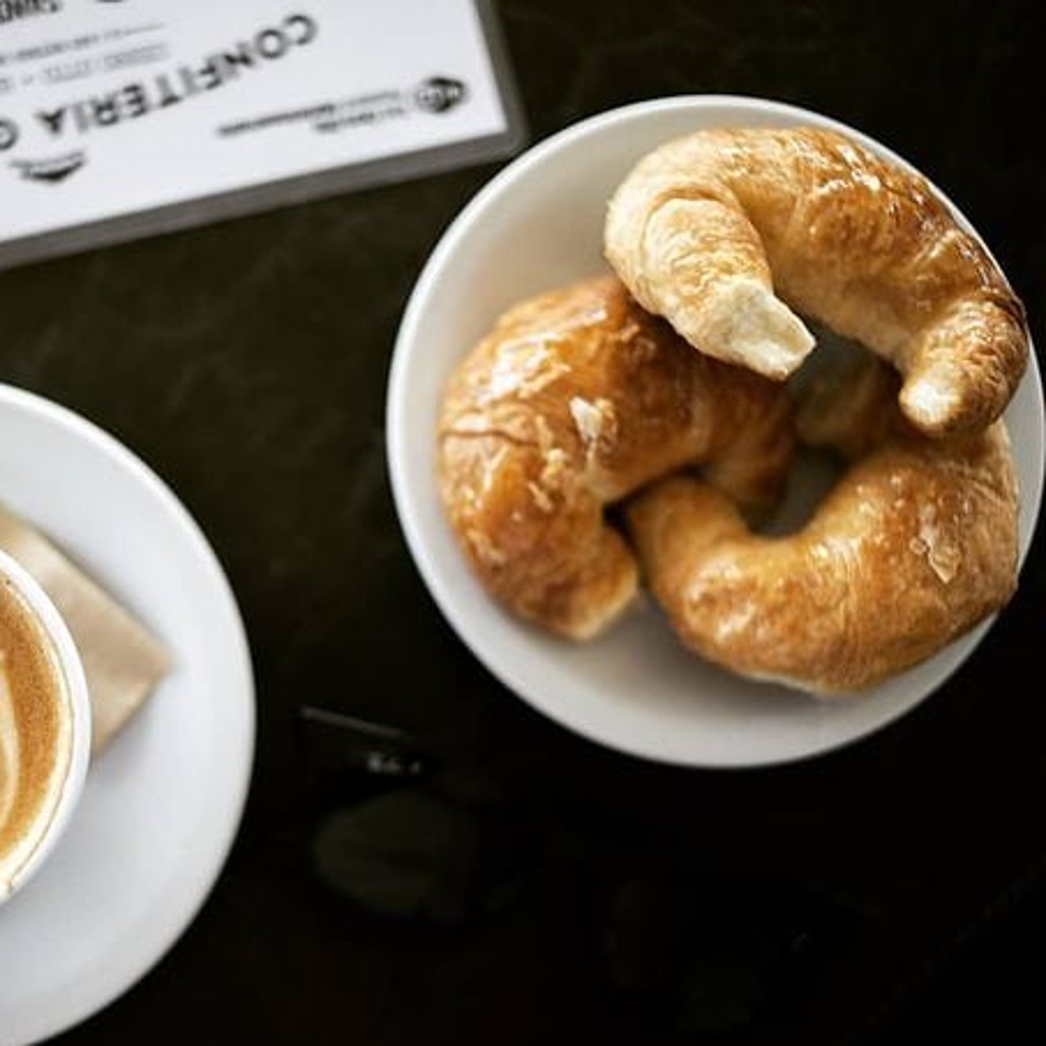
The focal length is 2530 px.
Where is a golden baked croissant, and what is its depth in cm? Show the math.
Location: (818, 264)
Edges: (624, 185), (1026, 347)
Span in pixels = √((1026 − 624)² + (347 − 185)²) = 433 px
Actual span ≈ 9.7 cm
Distance from the camera = focal length × actual span / span in pixels = 2530 × 9.7 / 433 = 56.7 cm
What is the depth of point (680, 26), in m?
0.655
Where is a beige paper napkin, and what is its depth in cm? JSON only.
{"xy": [61, 578], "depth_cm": 57.9}
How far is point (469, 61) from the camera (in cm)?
64.3
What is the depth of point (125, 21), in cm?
63.8
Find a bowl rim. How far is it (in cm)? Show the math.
Location: (409, 469)
Edges: (502, 169), (797, 760)
Span in pixels = √((797 − 502)² + (760 − 169)²) = 661 px
Actual span ≈ 15.5 cm
Distance from the camera = focal length × actual span / span in pixels = 2530 × 15.5 / 661 = 59.3 cm
